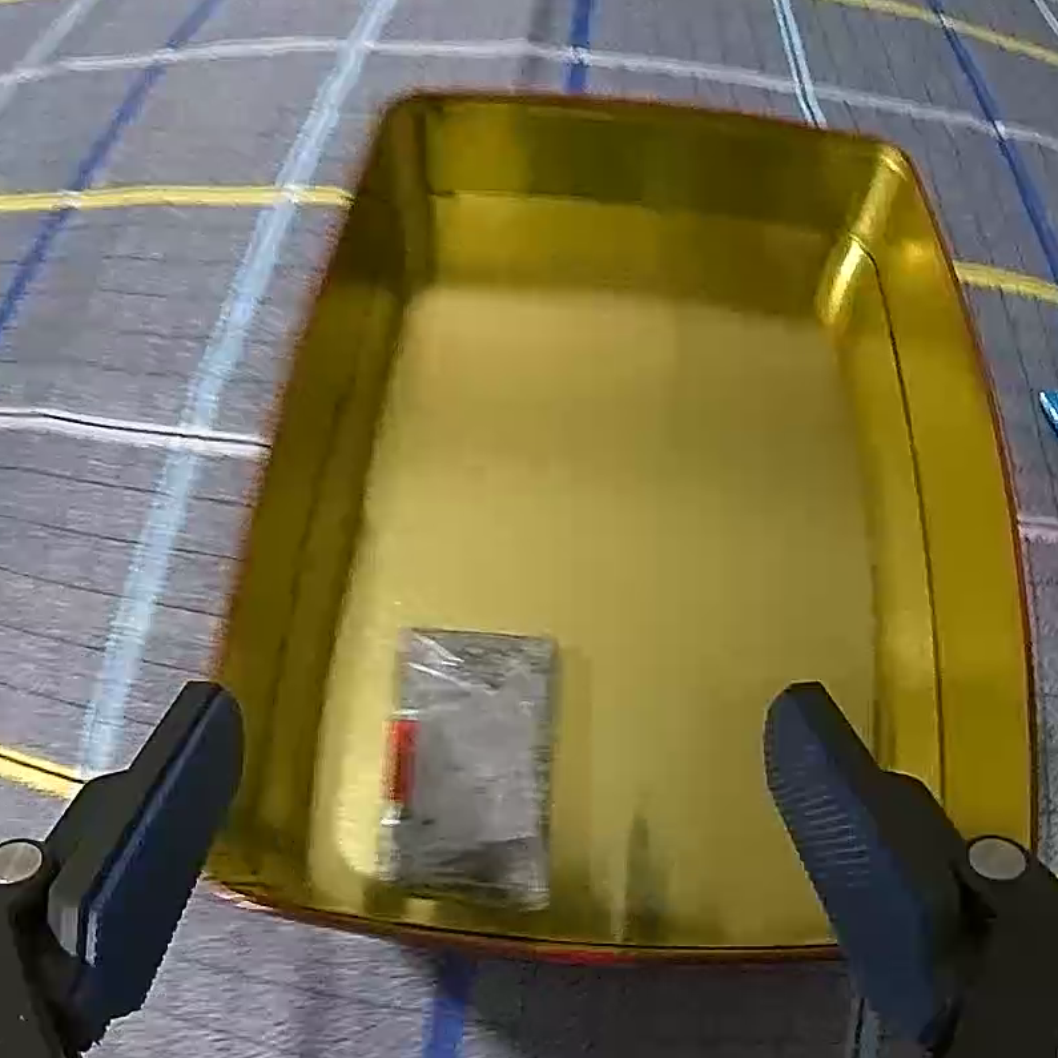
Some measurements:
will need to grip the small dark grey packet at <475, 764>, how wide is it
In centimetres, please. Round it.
around 4 cm
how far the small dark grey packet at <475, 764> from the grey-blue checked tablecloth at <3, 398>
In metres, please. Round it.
around 0.21 m
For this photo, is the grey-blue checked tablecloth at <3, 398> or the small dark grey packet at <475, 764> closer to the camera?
the small dark grey packet
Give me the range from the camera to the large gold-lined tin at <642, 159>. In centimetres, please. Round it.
around 26 cm
